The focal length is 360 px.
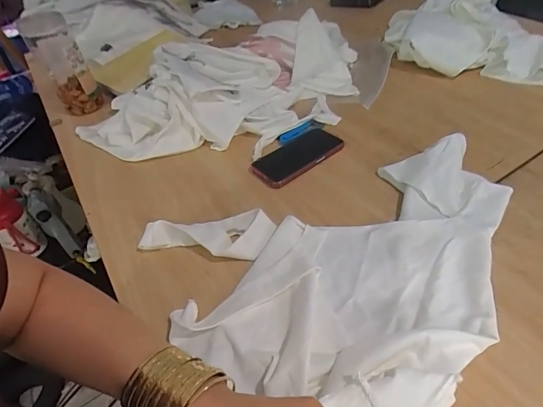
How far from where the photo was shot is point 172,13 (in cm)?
114.1

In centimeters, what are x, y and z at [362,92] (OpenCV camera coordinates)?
(19.9, -24.2, 77.7)

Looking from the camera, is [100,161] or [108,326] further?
[100,161]

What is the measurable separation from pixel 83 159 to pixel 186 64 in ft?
0.92

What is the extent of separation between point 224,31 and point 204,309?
101.8cm

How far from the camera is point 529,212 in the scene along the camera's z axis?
48.4cm

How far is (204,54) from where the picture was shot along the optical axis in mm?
793

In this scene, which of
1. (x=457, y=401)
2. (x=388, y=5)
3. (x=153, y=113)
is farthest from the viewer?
(x=388, y=5)

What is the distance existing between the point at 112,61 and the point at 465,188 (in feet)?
2.95

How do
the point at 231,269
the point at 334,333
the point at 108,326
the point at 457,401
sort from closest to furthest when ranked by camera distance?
the point at 108,326, the point at 457,401, the point at 334,333, the point at 231,269

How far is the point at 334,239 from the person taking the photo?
501 mm

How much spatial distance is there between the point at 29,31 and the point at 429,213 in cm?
78.8

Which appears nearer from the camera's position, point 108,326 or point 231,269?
point 108,326

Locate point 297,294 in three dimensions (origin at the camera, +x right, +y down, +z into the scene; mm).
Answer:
(32, 109, 435)

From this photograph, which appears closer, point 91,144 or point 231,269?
point 231,269

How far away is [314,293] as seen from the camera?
436 millimetres

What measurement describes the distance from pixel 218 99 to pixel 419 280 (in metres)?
0.47

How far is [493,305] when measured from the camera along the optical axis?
0.39 meters

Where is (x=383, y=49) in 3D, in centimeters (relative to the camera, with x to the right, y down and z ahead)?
(26.8, -36.7, 85.0)

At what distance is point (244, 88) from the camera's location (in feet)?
2.48

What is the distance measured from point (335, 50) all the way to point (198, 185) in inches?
18.20

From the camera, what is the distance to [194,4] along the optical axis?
4.689 feet

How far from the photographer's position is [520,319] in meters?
0.39
